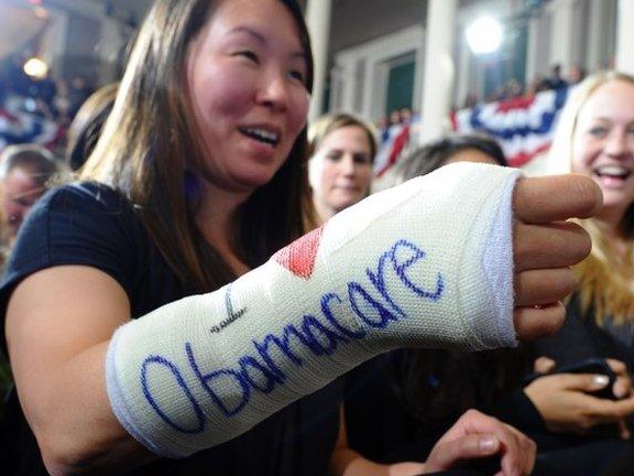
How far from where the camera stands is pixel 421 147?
142 cm

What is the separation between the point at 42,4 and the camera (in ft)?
32.5

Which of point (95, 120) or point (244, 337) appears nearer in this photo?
point (244, 337)

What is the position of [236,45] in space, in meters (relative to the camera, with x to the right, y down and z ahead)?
(-0.10, -0.23, 0.77)

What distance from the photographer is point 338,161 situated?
2.19 m

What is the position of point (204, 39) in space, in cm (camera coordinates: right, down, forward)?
(-14, -24, 78)

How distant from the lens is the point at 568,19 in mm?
8644

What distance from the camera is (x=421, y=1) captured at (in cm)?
963

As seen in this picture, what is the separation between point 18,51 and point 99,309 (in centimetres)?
1019

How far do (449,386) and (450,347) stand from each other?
0.43 metres

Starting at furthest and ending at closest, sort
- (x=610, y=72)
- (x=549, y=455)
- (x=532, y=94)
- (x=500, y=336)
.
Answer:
(x=532, y=94)
(x=610, y=72)
(x=549, y=455)
(x=500, y=336)

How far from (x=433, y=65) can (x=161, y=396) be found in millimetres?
7331

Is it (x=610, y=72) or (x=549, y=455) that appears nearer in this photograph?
(x=549, y=455)

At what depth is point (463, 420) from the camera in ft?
2.55

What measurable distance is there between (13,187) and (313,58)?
62.7 inches

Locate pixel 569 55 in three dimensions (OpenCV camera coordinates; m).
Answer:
(3.34, -2.41, 8.59)

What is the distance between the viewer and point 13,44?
9333mm

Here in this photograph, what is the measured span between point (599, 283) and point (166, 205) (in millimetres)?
877

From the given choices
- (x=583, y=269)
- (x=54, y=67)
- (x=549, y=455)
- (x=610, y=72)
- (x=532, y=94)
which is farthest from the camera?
(x=54, y=67)

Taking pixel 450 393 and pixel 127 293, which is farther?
pixel 450 393

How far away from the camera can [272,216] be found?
3.13 feet

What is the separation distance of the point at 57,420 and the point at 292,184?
1.78 ft

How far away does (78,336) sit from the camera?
0.53 metres
